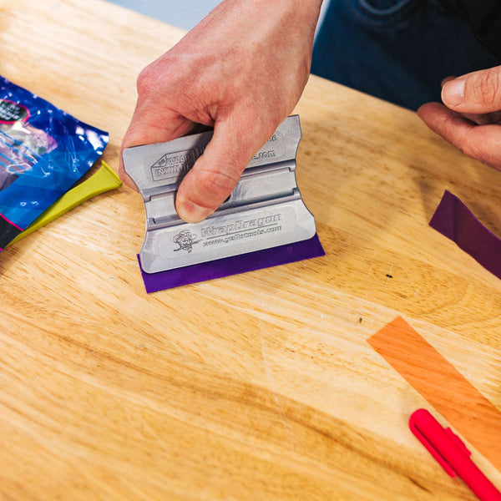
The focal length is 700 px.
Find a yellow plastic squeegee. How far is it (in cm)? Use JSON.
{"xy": [76, 198], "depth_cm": 40.3}
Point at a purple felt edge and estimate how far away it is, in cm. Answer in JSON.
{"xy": [233, 265], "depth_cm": 39.3}
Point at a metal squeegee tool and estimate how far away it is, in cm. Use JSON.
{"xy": [232, 224], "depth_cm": 39.1}
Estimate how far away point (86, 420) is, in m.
0.342
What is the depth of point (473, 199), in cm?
43.4
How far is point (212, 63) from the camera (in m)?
0.368
